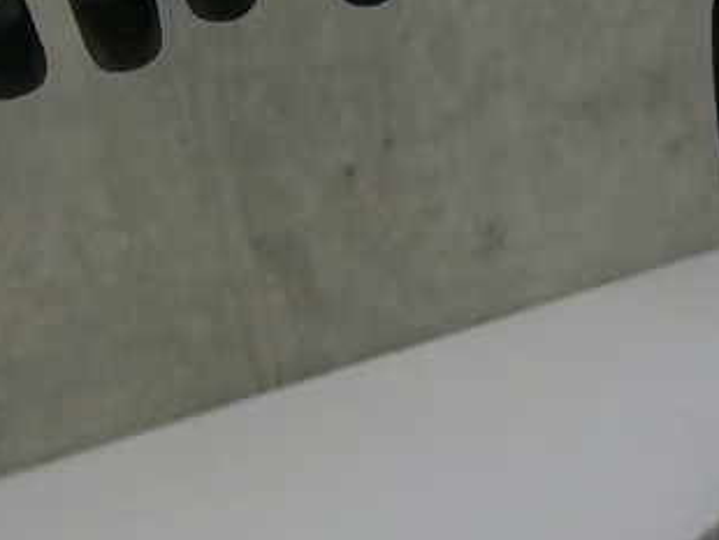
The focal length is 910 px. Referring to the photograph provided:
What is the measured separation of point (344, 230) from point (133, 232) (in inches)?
6.37

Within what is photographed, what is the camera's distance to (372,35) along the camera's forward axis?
2.329ft

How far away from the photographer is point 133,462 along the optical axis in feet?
2.11

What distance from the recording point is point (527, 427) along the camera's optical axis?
0.61 m

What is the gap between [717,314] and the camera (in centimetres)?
72.6

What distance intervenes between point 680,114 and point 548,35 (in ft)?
0.51

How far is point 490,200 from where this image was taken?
0.77m

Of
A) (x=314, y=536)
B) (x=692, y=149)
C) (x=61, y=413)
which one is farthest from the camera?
(x=692, y=149)

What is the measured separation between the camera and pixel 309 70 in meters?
0.70

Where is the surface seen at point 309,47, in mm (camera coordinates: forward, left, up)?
(694, 36, 165)

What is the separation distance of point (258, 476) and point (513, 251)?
31.0 centimetres

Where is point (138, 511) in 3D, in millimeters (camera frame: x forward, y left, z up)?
(581, 142, -155)

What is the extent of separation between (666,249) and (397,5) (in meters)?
0.34

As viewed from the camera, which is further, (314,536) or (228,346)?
(228,346)

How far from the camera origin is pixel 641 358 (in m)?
0.68

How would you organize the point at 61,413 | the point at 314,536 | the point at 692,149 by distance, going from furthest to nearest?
the point at 692,149 → the point at 61,413 → the point at 314,536

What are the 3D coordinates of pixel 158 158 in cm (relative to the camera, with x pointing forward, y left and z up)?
(66.8, 14.4, 7.9)

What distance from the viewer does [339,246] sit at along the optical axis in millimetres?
727

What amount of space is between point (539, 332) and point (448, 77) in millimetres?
219

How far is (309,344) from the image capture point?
28.71 inches

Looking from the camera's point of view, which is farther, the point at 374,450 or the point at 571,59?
the point at 571,59

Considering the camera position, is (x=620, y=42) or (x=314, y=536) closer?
(x=314, y=536)

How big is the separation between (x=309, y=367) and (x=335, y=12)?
274mm
